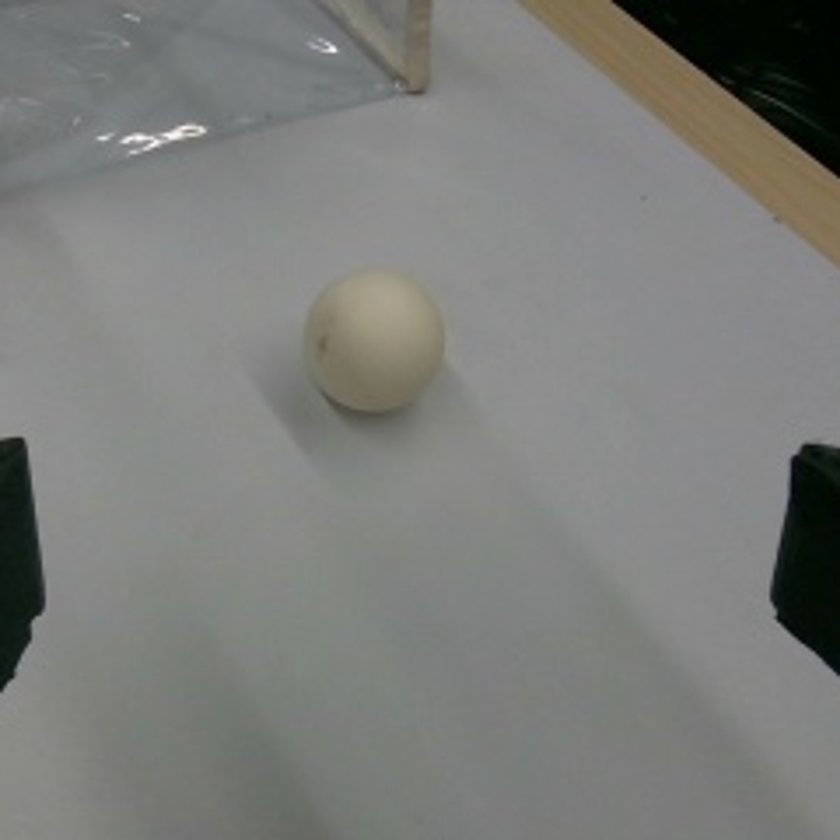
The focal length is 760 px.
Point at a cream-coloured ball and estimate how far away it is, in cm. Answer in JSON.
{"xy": [376, 327], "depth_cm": 19.7}
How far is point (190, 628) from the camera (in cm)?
18.1
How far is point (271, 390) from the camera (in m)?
0.223
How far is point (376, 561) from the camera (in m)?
0.198
